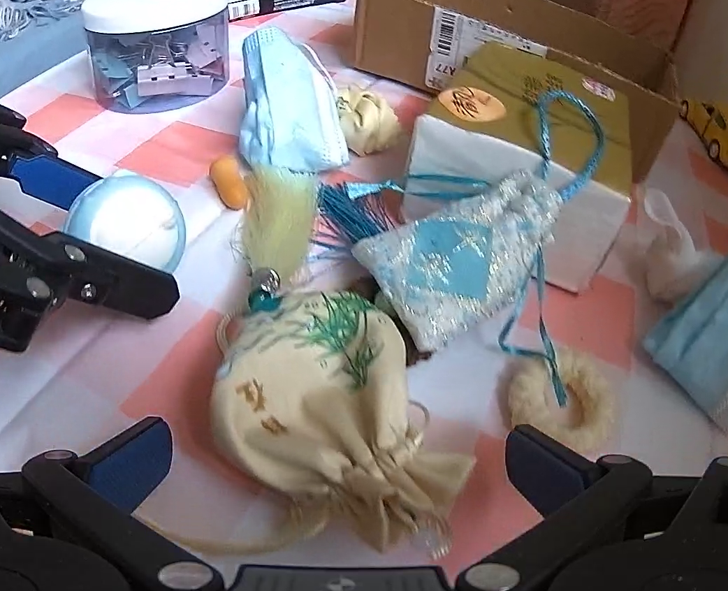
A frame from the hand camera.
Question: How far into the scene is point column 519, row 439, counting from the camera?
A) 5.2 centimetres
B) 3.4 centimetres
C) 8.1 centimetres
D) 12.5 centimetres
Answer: D)

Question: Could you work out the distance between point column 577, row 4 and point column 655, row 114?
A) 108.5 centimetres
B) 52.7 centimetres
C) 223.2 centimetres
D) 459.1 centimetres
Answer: A)

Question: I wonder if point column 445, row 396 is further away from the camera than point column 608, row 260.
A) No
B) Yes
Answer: A)

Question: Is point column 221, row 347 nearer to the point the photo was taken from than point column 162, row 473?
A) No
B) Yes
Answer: A)

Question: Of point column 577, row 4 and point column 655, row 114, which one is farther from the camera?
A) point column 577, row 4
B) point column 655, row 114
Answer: A)

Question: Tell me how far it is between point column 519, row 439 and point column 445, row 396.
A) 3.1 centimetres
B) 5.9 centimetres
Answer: B)

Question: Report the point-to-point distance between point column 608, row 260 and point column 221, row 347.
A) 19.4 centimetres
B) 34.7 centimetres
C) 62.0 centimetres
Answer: A)

